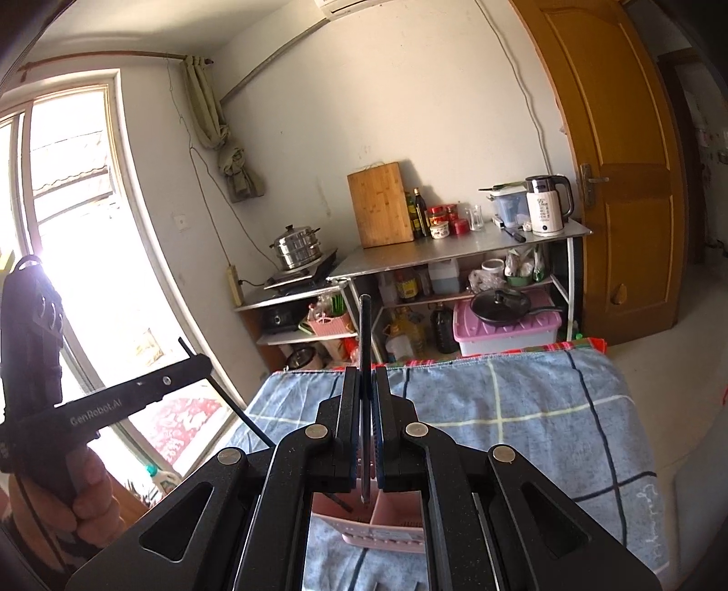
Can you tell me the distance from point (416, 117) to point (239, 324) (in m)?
1.54

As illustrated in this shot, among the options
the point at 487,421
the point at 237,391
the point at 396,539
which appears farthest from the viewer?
the point at 237,391

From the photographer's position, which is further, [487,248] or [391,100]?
[391,100]

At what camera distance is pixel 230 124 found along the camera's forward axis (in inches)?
57.31

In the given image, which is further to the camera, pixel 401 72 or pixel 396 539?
pixel 401 72

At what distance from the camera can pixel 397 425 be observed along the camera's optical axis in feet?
0.28

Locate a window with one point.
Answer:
[77,254]

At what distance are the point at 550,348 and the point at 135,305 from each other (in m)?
3.67

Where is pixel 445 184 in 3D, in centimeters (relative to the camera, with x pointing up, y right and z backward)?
(64.4, 44.6, -135.6)

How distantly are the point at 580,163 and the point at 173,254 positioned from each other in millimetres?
1957

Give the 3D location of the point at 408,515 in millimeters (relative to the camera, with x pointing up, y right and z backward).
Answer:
(-235, 51, -245)

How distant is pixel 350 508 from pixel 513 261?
4.458 ft

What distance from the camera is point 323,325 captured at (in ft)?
4.63

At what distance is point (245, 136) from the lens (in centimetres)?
148.4

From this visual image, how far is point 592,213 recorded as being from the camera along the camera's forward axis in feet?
2.86

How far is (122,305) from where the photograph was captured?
92.27 inches

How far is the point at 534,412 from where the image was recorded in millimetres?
354

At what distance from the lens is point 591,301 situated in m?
1.05
